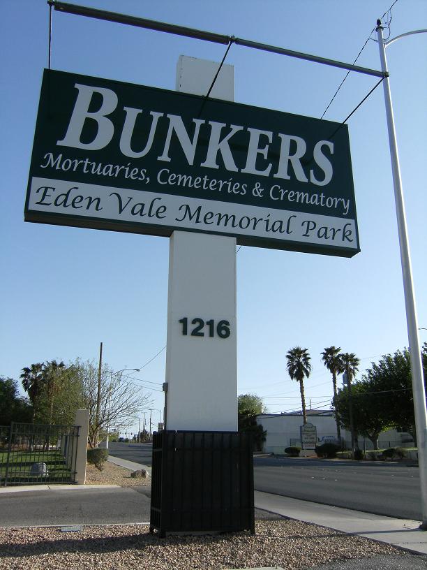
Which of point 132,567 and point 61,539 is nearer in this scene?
point 132,567

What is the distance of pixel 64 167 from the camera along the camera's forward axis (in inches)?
352

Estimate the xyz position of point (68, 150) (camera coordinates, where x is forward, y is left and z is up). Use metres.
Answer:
(9.04, 2.49, 2.30)

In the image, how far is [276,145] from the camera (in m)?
10.2

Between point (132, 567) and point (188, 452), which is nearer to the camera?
point (132, 567)

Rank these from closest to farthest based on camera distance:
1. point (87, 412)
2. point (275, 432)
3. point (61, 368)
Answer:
point (87, 412)
point (61, 368)
point (275, 432)

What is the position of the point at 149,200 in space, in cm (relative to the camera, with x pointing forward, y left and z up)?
(914, 110, 147)

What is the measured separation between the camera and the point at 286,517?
34.3ft

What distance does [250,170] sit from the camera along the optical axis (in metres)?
9.94

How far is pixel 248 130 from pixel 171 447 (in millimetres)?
5961

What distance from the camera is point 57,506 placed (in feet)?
40.5

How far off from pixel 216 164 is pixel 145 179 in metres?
1.40

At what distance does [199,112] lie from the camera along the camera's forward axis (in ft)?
32.1

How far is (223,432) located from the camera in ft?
26.6

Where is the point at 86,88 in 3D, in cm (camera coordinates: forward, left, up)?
(939, 225, 349)

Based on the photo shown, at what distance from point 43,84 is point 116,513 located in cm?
849

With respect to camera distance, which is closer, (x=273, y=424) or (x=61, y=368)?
(x=61, y=368)

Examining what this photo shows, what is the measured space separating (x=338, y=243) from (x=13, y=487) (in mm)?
13881

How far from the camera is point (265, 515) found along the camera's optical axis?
10.8 m

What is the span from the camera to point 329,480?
2266 cm

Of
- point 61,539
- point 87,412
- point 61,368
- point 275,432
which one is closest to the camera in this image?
point 61,539

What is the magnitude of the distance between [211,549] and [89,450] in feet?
65.0

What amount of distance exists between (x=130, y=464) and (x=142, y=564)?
2890 cm
